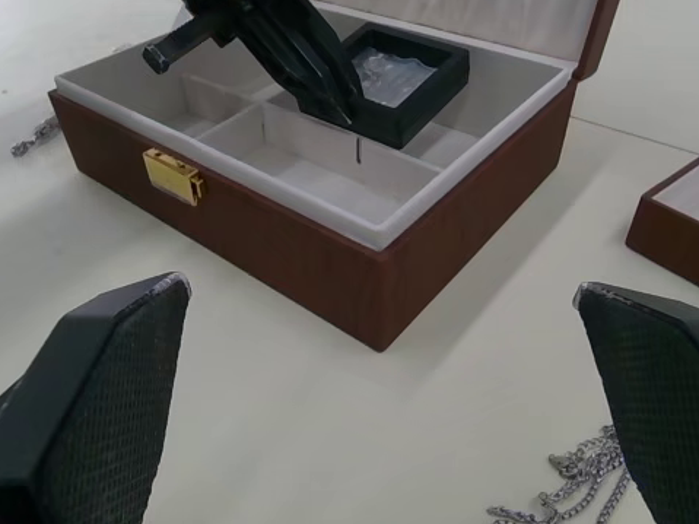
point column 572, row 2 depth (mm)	292
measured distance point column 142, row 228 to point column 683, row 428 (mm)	266
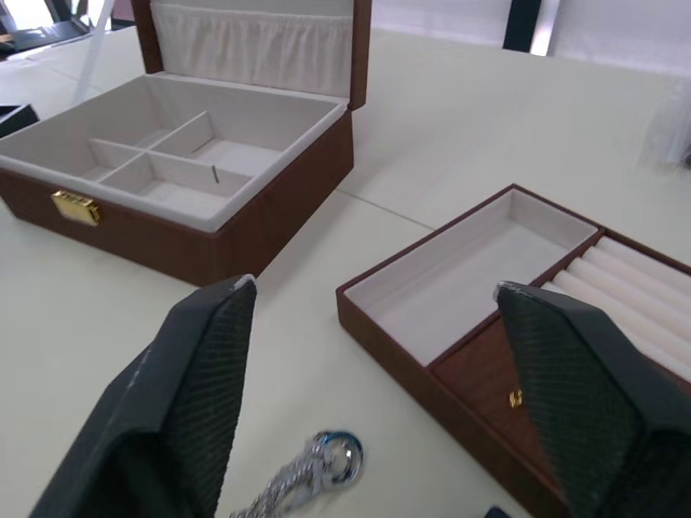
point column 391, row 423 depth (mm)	194
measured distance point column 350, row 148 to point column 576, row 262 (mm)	193
